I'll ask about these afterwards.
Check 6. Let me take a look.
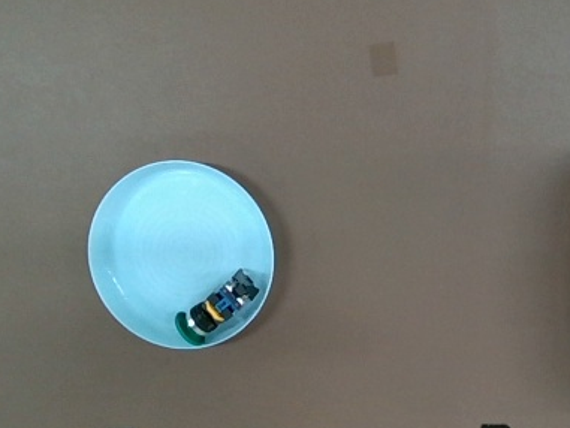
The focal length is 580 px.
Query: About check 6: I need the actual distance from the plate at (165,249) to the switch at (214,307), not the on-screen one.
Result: 8.8 cm
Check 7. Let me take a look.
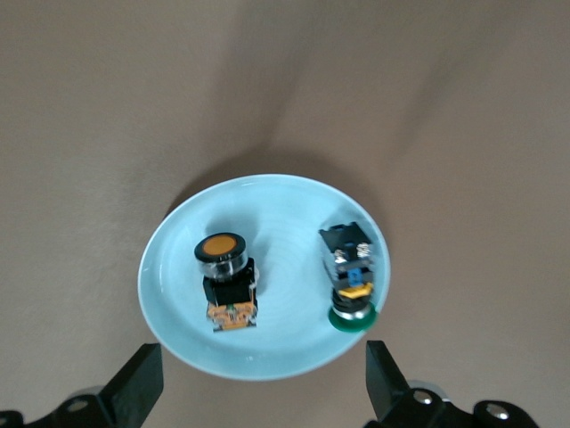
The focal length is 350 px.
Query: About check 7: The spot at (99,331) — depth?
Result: 27.7 cm
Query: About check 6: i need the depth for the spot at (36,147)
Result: 60.8 cm
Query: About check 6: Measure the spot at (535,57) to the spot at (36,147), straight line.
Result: 48.8 cm
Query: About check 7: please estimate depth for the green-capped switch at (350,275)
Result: 23.7 cm
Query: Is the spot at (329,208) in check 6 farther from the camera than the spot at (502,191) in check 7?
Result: yes
